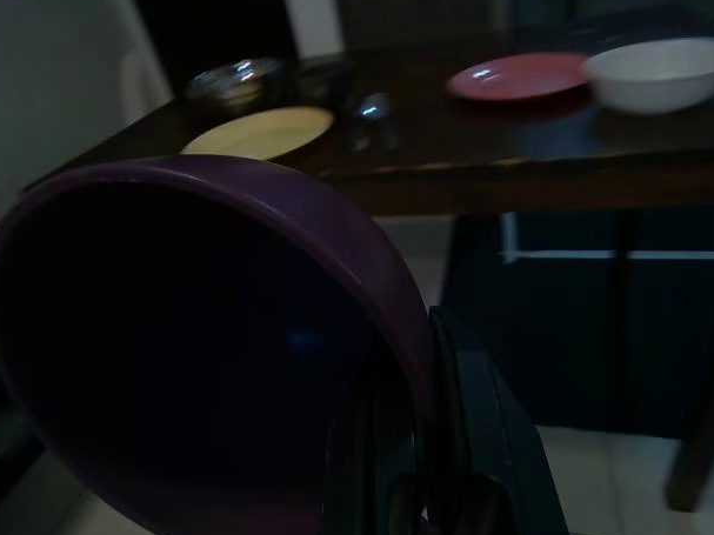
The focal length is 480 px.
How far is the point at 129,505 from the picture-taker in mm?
106

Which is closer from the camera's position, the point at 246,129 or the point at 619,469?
the point at 246,129

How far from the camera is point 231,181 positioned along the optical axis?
68 millimetres

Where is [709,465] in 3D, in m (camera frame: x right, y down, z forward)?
(0.551, 0.308, 0.741)

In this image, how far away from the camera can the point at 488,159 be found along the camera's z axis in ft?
1.69

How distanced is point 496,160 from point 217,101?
0.50 metres

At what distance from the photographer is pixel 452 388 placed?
74mm

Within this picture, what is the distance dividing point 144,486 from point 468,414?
82 millimetres

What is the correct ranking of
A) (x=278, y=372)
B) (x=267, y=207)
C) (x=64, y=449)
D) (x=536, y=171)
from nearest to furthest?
1. (x=267, y=207)
2. (x=64, y=449)
3. (x=278, y=372)
4. (x=536, y=171)

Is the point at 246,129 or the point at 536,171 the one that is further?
the point at 246,129

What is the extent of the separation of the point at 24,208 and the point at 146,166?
0.068ft

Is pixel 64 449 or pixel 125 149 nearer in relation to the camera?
pixel 64 449

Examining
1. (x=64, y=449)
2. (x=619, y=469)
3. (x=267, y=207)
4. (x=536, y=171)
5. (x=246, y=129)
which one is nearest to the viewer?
(x=267, y=207)

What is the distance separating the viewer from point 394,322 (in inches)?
2.79

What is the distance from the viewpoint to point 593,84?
22.50 inches

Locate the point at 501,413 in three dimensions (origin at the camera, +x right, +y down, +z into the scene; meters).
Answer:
(0.022, 0.022, 0.071)

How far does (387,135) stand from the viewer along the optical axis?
63.4 cm

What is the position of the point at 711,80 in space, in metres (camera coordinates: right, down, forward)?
(0.363, -0.192, 0.481)

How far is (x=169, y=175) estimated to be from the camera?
0.220ft

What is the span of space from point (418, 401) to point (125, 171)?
5.5 centimetres

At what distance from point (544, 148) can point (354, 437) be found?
511 millimetres

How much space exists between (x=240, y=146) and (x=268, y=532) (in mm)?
666

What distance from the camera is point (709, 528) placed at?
2.679 feet
